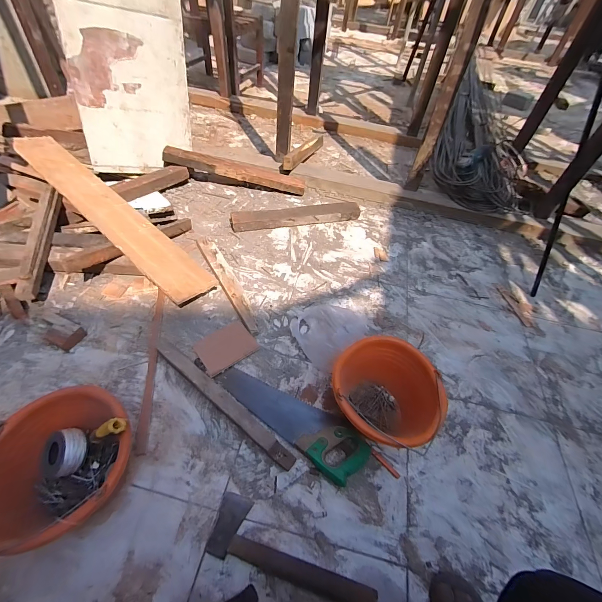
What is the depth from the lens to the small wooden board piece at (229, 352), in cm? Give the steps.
Edge pixels: (202, 365), (252, 335)
True size across the view ≈ 17.3 cm
Apparent size = √((252 - 202)² + (365 - 335)²) = 58 px
Focal length ≈ 310 px
Distance from the camera = focal length · true size / apparent size = 310 · 17.3 / 58 = 92.5 cm
